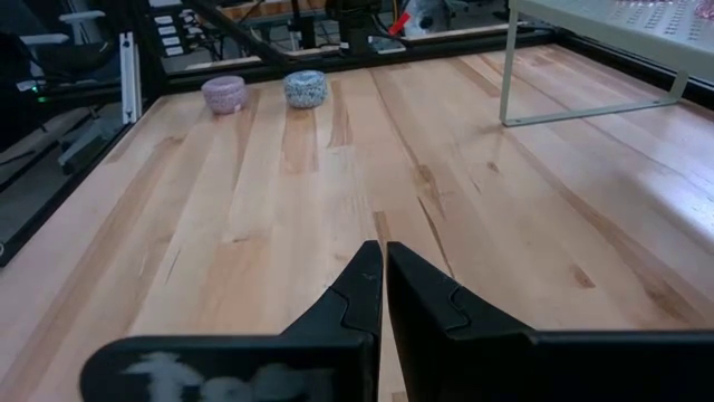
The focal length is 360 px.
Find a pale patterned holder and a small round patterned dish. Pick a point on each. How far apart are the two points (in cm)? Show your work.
Pale patterned holder: pixel (224, 89), depth ≈ 51.7 cm
Small round patterned dish: pixel (306, 83), depth ≈ 50.2 cm
Gap across the image ≈ 11.9 cm
Depth gap = 51.7 - 50.2 = 1.5 cm
Straight-line distance = sqrt(gap across the image^2 + depth gap^2) = sqrt(11.9^2 + 1.5^2) = 12.0 cm
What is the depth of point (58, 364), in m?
0.227
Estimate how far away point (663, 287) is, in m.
0.230
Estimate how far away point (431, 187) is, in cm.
34.0
